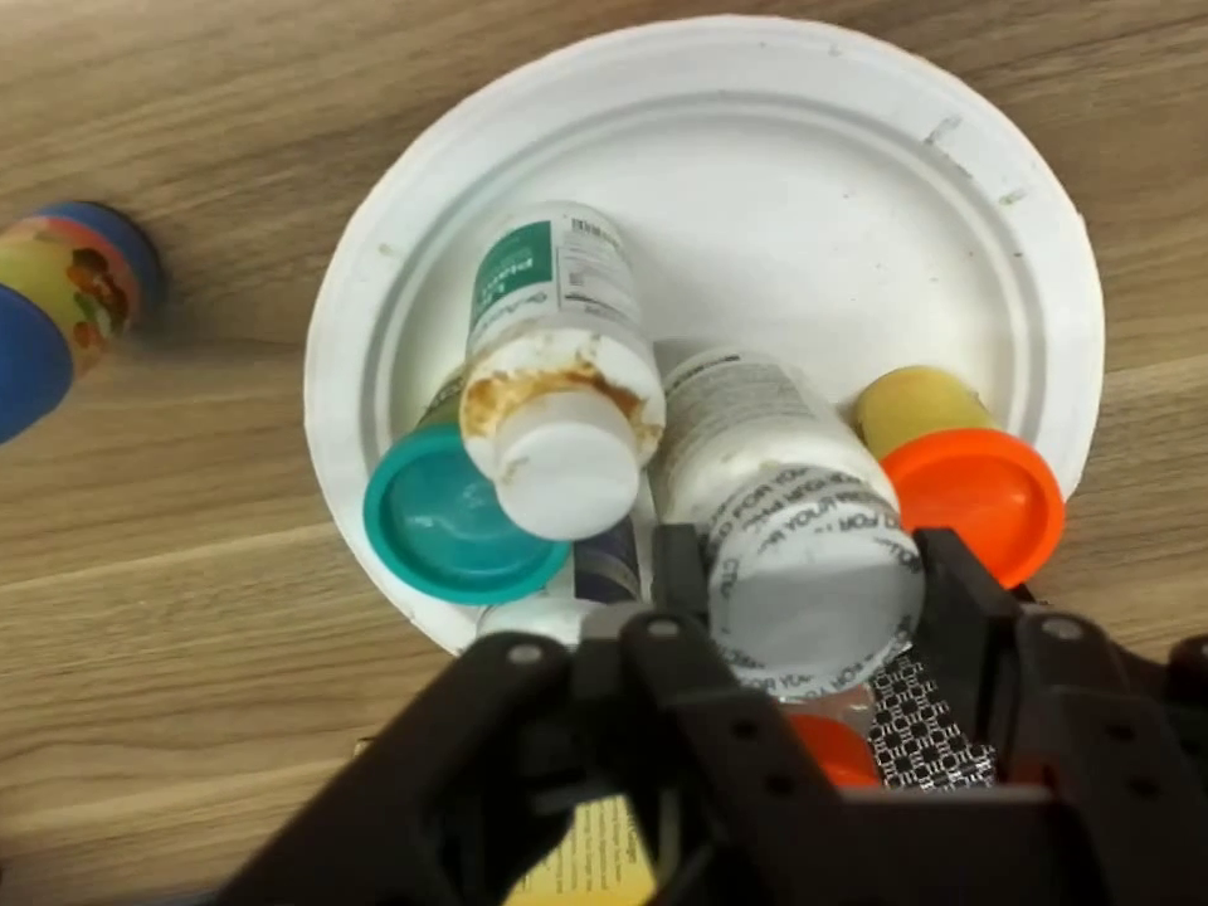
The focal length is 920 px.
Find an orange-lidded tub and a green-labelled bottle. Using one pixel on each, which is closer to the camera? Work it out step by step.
Orange-lidded tub: at (969, 492), depth: about 23.2 cm
Green-labelled bottle: at (563, 366), depth: about 17.7 cm
Comparison: 17.7 < 23.2
Closer to the camera: green-labelled bottle
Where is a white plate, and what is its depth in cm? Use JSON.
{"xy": [813, 213], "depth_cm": 24.2}
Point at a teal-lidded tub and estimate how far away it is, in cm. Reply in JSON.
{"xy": [464, 520], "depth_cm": 22.6}
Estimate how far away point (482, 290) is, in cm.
20.8
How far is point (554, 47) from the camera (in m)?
0.22
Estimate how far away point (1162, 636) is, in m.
0.34
